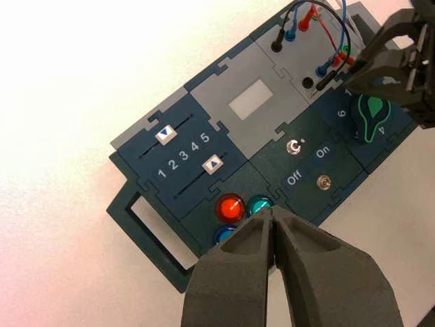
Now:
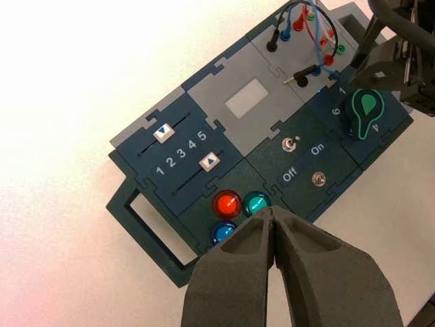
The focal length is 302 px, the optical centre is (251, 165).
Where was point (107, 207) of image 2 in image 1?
[108, 210]
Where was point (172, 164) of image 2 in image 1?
[175, 167]
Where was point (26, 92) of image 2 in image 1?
[25, 91]
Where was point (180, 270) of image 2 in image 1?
[181, 274]
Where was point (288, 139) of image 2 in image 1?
[293, 142]
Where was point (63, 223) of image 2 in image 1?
[61, 225]
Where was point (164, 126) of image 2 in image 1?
[166, 127]
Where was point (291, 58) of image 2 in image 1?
[296, 59]
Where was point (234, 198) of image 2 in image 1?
[237, 202]
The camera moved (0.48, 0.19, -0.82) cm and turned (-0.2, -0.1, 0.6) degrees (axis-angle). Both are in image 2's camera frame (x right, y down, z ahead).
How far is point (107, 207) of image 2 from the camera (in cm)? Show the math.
Match in image 1: (108, 210)
Lens distortion: small
Without the rotation = (108, 210) rotated by (0.2, 0.1, -0.6) degrees = (109, 210)
Parallax in y = 210 - 207 = 3 px, too small to triangulate
Depth by eye ~ 31.9 cm
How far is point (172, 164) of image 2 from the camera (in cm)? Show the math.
Match in image 1: (175, 167)
Lens distortion: small
Without the rotation = (175, 167) rotated by (0.2, 0.1, -0.6) degrees = (176, 167)
Parallax in x = 176 - 172 = 4 px, too small to triangulate
Depth by eye ~ 33.0 cm
